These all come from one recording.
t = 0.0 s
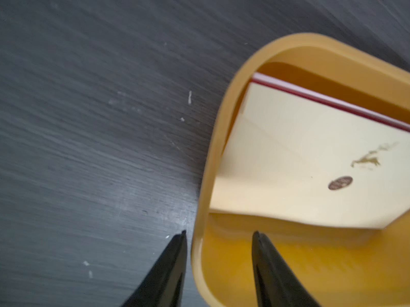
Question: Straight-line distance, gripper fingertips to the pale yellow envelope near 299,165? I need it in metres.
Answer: 0.08 m

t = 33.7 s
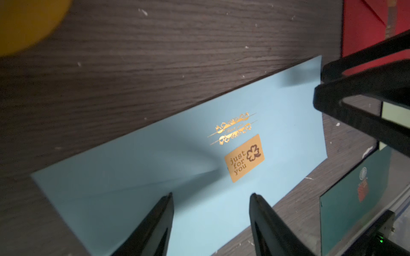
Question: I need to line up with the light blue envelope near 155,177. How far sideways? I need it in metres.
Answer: 0.03 m left

